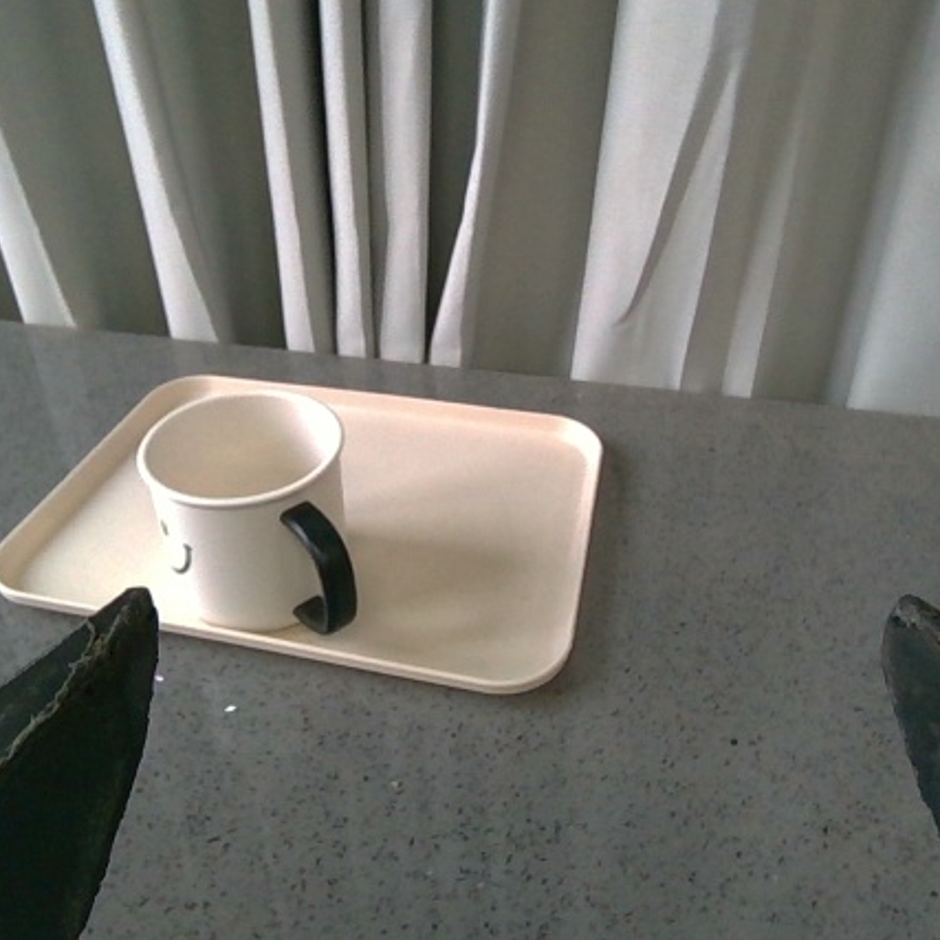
Q1. Side of the mug at pixel (241, 467) with respect to the end effector: left or right? Answer in a sentence.
A1. In this image, the mug at pixel (241, 467) sits on the gripper's left.

